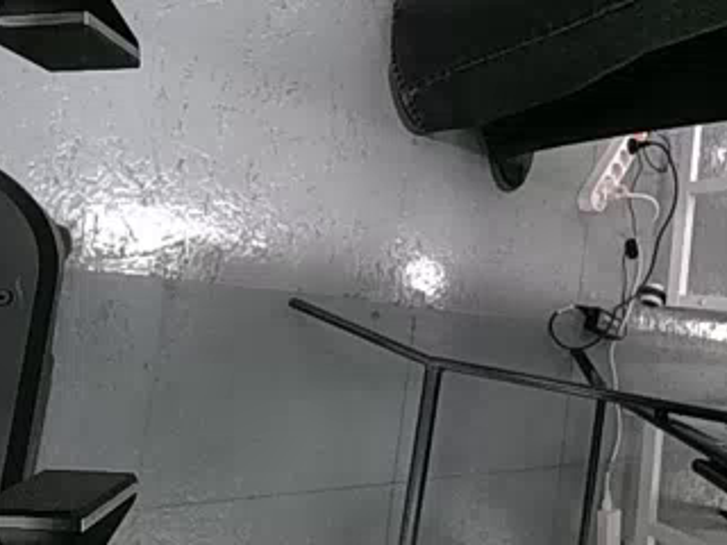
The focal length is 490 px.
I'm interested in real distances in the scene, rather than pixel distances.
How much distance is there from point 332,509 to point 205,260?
0.438 metres

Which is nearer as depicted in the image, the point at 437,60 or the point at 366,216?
the point at 437,60

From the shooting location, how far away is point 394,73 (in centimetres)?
80.9

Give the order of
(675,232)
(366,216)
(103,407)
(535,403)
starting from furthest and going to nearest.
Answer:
1. (675,232)
2. (535,403)
3. (366,216)
4. (103,407)

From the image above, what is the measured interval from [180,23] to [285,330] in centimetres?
44.1

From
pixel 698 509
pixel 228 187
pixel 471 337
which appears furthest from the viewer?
pixel 698 509

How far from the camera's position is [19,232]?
1.034 feet

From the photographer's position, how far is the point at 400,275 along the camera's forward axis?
0.828 m

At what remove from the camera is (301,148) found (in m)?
0.742

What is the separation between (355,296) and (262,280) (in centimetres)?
15.3

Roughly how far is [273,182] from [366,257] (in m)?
0.189

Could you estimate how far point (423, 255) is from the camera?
2.786ft

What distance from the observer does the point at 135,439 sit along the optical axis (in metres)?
0.645

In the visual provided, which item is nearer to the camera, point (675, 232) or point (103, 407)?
point (103, 407)

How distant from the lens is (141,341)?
2.125 feet

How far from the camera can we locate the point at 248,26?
699 mm

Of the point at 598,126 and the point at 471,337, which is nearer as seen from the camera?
the point at 598,126

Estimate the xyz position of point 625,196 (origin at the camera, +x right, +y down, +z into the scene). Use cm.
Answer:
(56.8, -16.5, 103.1)

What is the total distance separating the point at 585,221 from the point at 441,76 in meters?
0.538

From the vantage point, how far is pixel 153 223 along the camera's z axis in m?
0.653

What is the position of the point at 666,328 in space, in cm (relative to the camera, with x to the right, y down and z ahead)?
(77.3, 14.2, 120.8)

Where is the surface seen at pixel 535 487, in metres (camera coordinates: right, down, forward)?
(0.354, 0.444, 0.994)

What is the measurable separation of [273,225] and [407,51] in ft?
1.122
